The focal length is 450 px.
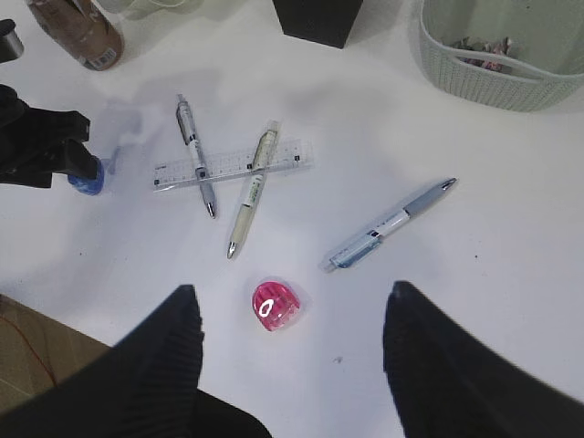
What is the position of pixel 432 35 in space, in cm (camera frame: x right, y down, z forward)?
(13.5, -16.2, 44.1)

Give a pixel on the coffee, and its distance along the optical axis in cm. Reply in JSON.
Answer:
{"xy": [75, 30], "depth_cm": 47.0}

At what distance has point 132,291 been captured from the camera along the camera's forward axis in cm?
45.4

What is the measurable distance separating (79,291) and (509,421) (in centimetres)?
48.0

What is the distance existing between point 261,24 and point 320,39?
76 millimetres

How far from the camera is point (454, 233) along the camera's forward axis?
16.08 inches

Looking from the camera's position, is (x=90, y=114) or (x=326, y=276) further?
(x=90, y=114)

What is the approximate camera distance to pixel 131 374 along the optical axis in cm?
7.7

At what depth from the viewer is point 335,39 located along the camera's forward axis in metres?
0.47

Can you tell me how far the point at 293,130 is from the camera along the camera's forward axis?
1.534ft

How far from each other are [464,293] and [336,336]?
0.12 meters

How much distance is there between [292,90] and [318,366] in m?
0.28

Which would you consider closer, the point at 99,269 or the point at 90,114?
the point at 99,269

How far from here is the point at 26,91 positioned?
0.55 meters

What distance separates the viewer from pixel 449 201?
417 millimetres

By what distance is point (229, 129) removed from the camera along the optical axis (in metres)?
0.48

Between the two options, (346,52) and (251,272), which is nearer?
(251,272)

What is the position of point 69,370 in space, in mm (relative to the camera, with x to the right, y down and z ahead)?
(-618, 469, 1247)
